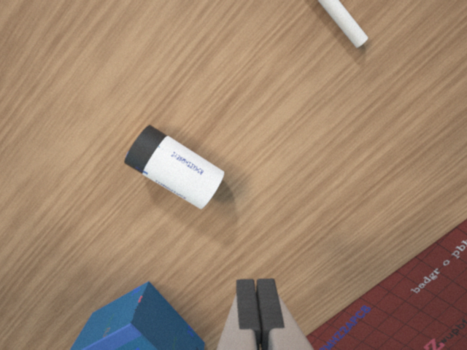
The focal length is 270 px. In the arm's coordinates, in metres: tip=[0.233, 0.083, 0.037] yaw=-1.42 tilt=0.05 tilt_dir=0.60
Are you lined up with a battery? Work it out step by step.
Battery: pixel (174, 166)
Spot straight below the gripper: (247, 221)
Error right in the image ≈ -0.040 m
Error up in the image ≈ 0.048 m
Image right, in the arm's axes = (cos(yaw), sin(yaw)) = (cos(-1.42), sin(-1.42)) = (0.150, -0.989)
Image up, in the arm's axes = (-sin(yaw), cos(yaw)) = (0.989, 0.150)
Move = error right × image right + error up × image up = -0.040 × (0.150, -0.989) + 0.048 × (0.989, 0.150) = (0.041, 0.047) m
Goal = tip + move = (0.233, 0.083) + (0.041, 0.047) = (0.274, 0.130) m
Length of the move = √(0.041² + 0.047²) = 0.062 m
Lined up (within 0.02 m)? 0.062 ≥ 0.02, so no
